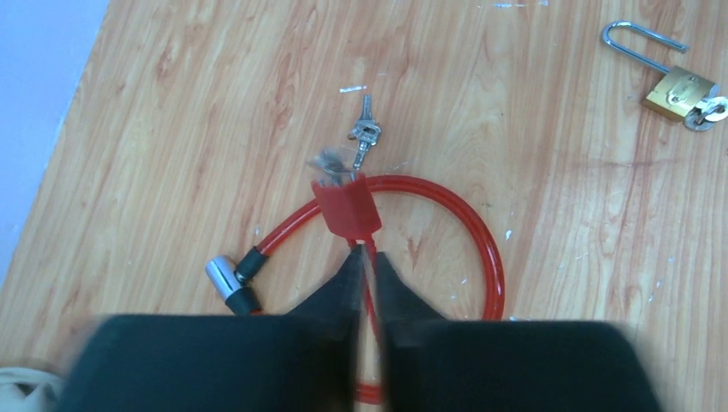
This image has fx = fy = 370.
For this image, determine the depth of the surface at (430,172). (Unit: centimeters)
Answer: about 29.8 cm
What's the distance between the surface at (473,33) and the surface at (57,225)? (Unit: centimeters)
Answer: about 51.4 cm
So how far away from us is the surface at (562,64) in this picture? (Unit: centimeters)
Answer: about 27.9 cm
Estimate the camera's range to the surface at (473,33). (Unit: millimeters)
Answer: about 310 mm
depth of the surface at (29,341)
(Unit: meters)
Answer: about 0.420 m
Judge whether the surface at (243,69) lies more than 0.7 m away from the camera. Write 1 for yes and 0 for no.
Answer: 0
